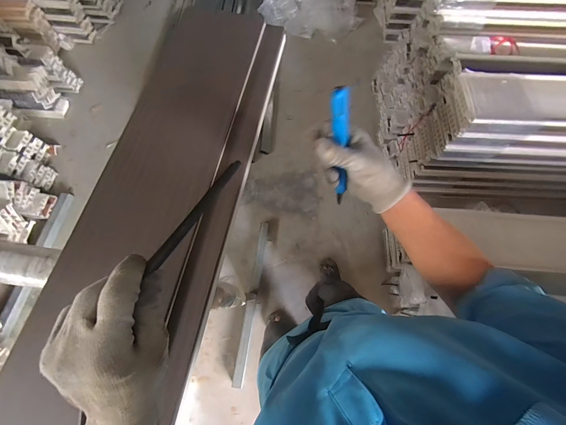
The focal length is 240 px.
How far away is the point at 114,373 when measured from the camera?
0.163 m

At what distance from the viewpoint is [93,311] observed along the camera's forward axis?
17.0 cm

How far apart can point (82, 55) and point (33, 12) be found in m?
0.334

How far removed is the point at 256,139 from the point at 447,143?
2.968ft

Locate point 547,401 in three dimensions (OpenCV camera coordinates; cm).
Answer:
(16.6, 11.8, 15.1)

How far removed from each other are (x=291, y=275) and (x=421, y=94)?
44.46 inches

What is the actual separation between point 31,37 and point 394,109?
251.0 centimetres

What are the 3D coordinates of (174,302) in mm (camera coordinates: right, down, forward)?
(-150, 124, 332)

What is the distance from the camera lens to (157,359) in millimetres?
194

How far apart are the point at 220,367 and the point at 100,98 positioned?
191.9 centimetres

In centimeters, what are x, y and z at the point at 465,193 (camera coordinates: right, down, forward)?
(98.4, -10.3, 129.7)

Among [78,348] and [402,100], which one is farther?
[402,100]

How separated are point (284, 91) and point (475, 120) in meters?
1.253

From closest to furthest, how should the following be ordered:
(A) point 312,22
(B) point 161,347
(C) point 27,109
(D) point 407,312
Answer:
(B) point 161,347 → (D) point 407,312 → (C) point 27,109 → (A) point 312,22

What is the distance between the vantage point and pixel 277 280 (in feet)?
4.343

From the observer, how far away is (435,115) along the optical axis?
1065mm

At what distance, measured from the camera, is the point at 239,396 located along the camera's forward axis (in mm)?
1150

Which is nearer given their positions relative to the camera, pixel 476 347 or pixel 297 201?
pixel 476 347

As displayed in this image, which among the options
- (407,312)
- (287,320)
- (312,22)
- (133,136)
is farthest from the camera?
(312,22)

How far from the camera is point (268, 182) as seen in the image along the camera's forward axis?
1510mm

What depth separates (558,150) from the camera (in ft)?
3.119

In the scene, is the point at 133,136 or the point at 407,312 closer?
the point at 133,136

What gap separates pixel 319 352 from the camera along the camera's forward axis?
0.291m
